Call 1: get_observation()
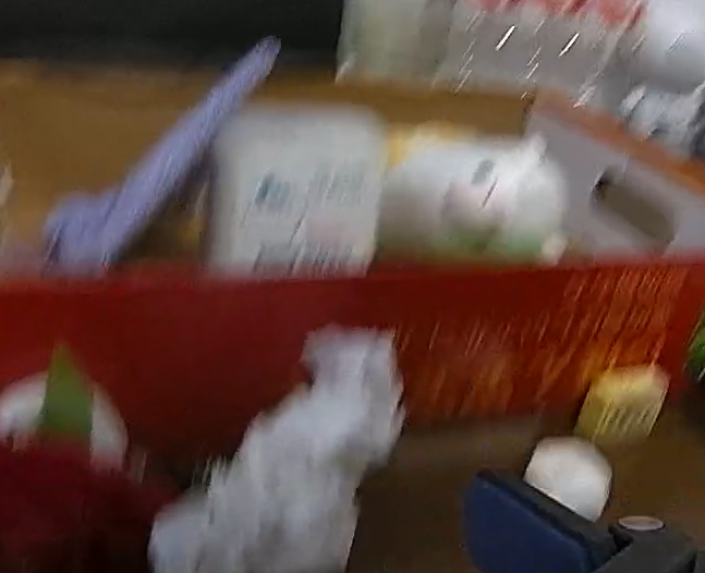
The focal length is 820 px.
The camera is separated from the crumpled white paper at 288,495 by 19.0 cm.
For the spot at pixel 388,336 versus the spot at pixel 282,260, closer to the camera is the spot at pixel 388,336.
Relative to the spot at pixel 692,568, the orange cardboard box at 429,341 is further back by 15.8 cm.
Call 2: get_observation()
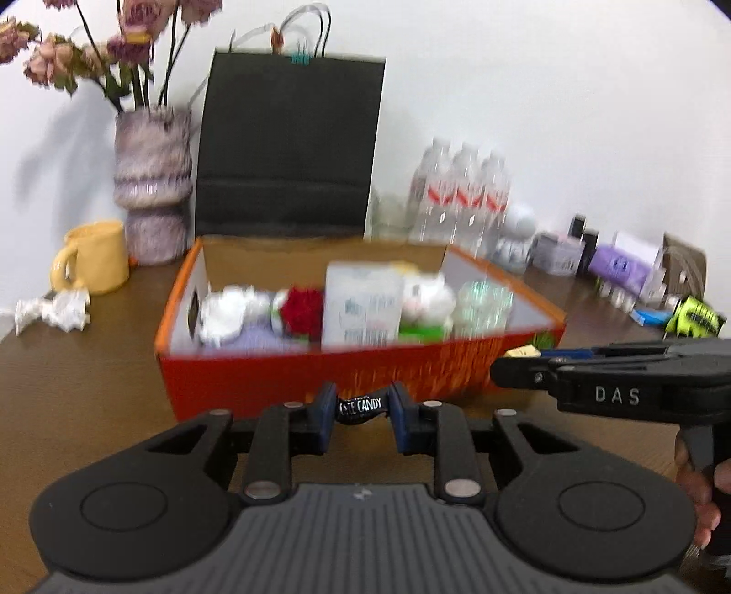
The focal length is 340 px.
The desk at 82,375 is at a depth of 22.5 cm.
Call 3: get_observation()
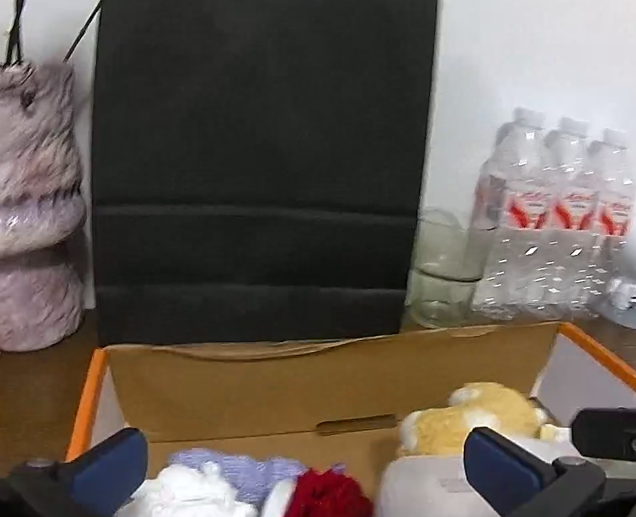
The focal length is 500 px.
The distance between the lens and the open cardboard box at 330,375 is 30.5 cm.
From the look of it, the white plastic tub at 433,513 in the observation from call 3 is 16.0 cm from the camera.
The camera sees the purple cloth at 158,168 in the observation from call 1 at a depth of 28.1 cm.
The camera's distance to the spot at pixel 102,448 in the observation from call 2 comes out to 17.0 cm.
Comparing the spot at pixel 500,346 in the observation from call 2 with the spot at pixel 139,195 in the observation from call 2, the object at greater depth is the spot at pixel 139,195 in the observation from call 2.
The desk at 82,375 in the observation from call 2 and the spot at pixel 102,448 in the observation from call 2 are 9.7 cm apart.
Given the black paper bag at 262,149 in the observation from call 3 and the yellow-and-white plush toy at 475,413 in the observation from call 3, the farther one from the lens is the black paper bag.
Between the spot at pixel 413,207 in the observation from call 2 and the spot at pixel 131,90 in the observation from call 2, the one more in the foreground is the spot at pixel 131,90 in the observation from call 2.
